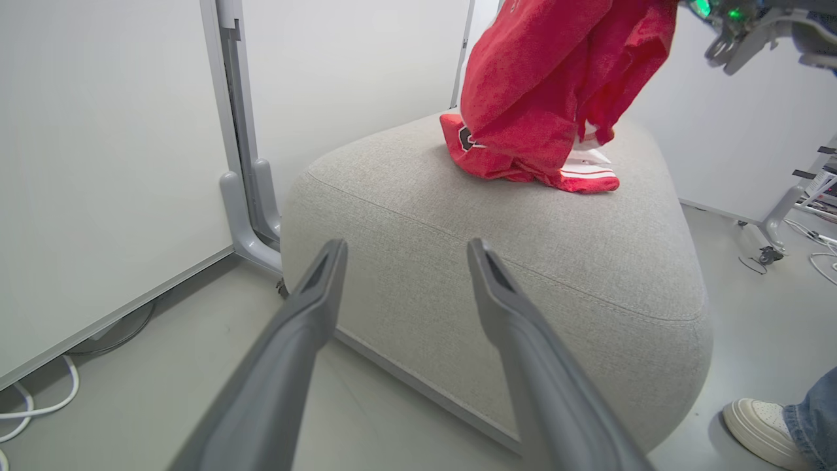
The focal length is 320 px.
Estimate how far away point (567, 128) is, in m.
0.30
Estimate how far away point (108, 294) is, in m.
0.49
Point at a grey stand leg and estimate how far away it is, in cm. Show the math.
Position in the image: (248, 246)
Edges: (220, 180), (265, 268)
Span in pixels = √((265 − 220)² + (268 − 180)²) = 99 px
Physical span ≈ 19.5 cm
Depth = focal length × physical span / span in pixels = 320 × 19.5 / 99 = 63.0 cm
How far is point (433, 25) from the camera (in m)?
1.07
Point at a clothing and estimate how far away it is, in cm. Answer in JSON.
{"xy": [550, 87], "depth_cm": 29.0}
